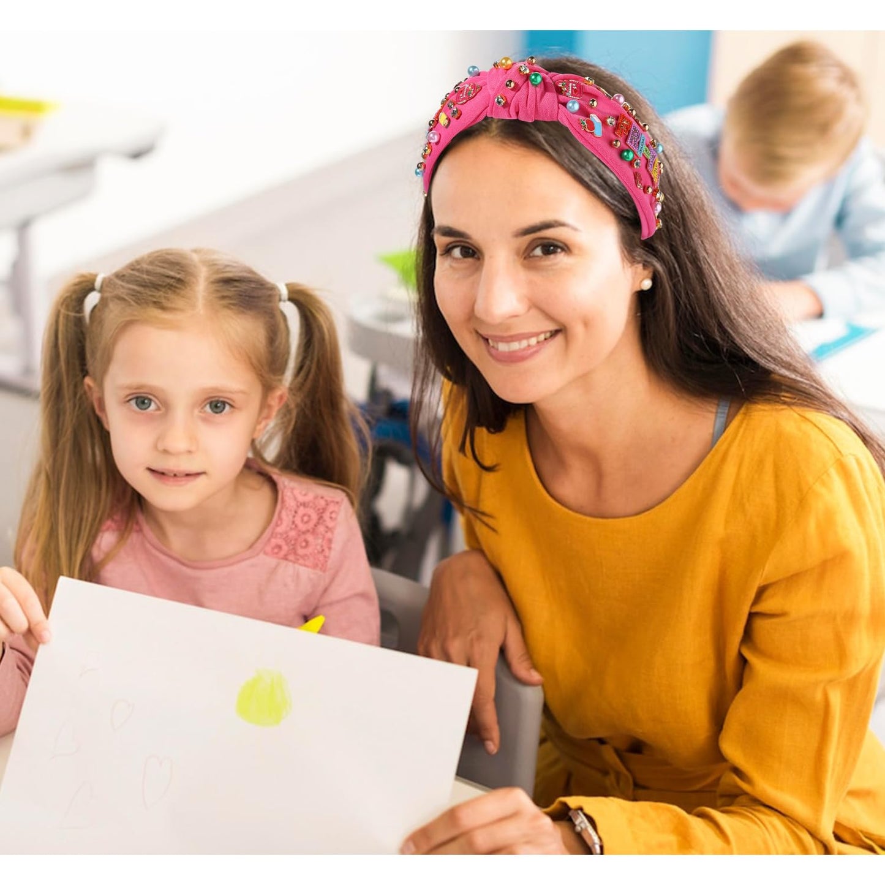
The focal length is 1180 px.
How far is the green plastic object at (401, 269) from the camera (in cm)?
252.1
